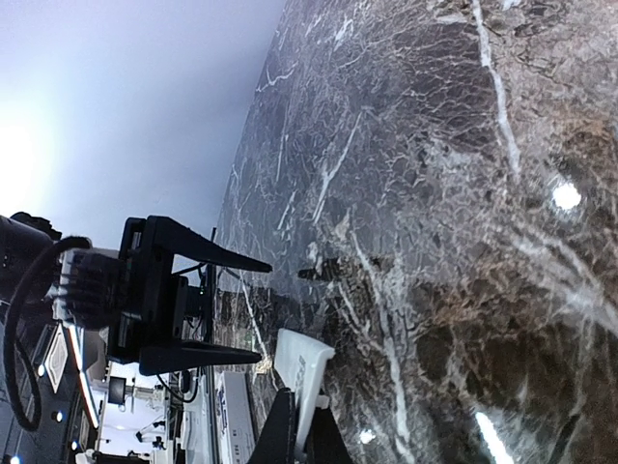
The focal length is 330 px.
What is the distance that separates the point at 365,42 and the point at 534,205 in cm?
15.1

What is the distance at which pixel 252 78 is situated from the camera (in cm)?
60.0

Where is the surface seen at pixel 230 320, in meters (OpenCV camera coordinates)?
(-0.087, 0.108, 0.397)

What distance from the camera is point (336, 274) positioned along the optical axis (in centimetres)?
16.1

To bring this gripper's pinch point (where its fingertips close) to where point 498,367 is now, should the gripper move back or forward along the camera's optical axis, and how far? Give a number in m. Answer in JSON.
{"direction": "back", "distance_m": 0.025}

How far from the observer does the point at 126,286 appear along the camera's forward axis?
191mm

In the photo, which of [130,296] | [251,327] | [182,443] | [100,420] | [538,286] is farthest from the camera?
[100,420]

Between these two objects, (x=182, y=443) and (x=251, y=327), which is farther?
(x=182, y=443)

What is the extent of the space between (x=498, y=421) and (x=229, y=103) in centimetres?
66.6

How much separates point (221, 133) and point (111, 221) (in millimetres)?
356

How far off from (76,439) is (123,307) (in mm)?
5448

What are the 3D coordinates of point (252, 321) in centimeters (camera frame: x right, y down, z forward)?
(-4.3, 8.1, 29.4)

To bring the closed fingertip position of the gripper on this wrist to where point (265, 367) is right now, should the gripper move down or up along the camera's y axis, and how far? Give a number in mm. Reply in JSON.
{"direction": "down", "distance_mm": 51}

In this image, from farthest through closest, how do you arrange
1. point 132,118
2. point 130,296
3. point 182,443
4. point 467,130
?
1. point 182,443
2. point 132,118
3. point 130,296
4. point 467,130

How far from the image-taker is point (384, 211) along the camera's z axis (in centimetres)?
13.2

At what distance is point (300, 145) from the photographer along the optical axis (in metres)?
0.253

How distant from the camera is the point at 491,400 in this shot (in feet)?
0.221

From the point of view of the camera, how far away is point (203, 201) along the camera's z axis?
0.736 meters

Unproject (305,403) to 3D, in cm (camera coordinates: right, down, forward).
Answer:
(0.1, 4.3, 7.6)

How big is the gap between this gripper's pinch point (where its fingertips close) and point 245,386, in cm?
20.9

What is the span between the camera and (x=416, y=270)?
0.107m

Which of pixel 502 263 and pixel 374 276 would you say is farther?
pixel 374 276

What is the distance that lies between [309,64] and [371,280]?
22.5 centimetres

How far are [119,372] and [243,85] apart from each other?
11.697 ft

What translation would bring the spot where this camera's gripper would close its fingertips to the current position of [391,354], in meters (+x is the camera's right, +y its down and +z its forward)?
(0.032, -0.009, 0.017)

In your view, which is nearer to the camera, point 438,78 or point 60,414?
point 438,78

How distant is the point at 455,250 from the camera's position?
92 mm
